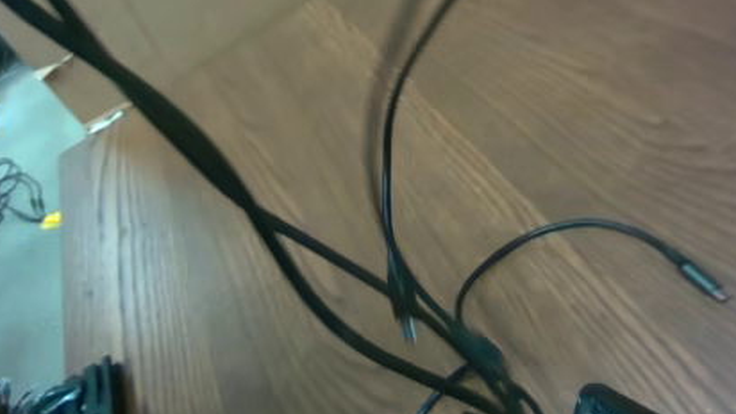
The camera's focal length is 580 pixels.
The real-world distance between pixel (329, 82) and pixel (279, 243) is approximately 232 millimetres.
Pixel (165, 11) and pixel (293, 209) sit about 369 millimetres from each other.
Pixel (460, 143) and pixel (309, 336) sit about 216 millimetres from each other.
